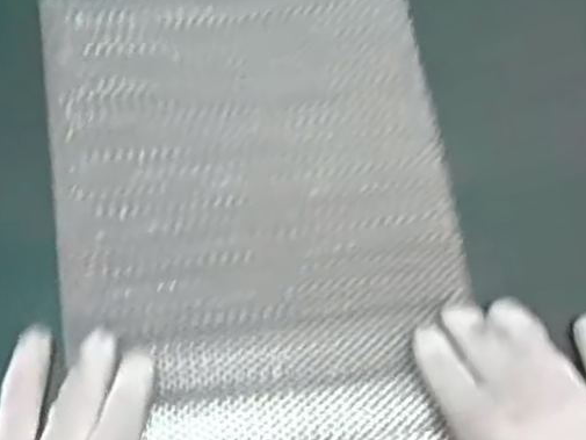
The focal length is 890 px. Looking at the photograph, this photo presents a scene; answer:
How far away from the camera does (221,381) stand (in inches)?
16.80

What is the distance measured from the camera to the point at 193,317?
0.434m

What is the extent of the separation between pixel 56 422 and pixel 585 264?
1.089ft

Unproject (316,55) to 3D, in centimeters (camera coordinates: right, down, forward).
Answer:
(1.1, -8.9, 50.0)

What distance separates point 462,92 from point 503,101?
0.082 feet

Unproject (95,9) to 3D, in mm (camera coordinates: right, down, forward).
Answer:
(-108, -115, 488)

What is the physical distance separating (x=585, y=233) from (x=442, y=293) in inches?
6.13

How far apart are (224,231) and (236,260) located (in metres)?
0.017

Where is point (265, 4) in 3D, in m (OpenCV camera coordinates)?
(-0.017, -0.119, 0.509)

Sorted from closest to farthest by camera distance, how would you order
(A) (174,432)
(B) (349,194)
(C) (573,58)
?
(A) (174,432), (B) (349,194), (C) (573,58)

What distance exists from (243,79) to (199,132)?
40 millimetres

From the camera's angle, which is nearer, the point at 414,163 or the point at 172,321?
the point at 172,321

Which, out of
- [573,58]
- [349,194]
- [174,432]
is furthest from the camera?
[573,58]

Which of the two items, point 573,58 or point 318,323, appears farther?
point 573,58

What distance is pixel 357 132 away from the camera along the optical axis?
19.01 inches

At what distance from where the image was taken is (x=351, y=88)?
0.493 meters

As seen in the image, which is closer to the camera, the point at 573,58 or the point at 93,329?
the point at 93,329

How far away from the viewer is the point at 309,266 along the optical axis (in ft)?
1.486

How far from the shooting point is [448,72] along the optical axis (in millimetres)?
590

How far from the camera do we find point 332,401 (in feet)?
1.412

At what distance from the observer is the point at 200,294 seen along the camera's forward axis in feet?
1.443

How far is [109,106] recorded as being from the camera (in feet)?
1.533

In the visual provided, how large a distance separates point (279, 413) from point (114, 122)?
0.172 meters
